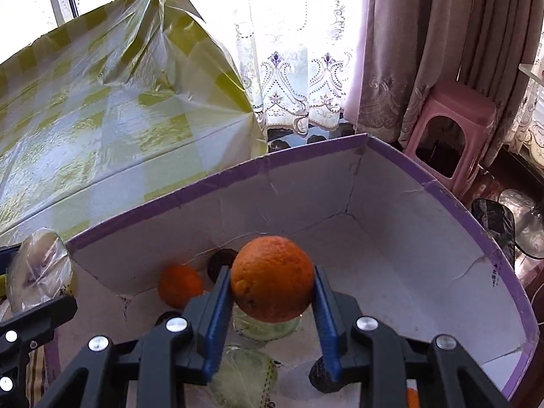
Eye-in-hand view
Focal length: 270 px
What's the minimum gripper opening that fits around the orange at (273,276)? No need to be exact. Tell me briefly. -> The orange at (273,276) is roughly 34 mm across.
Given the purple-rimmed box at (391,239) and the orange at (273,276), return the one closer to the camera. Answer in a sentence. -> When the purple-rimmed box at (391,239) and the orange at (273,276) are compared by distance to the camera, the closer is the orange.
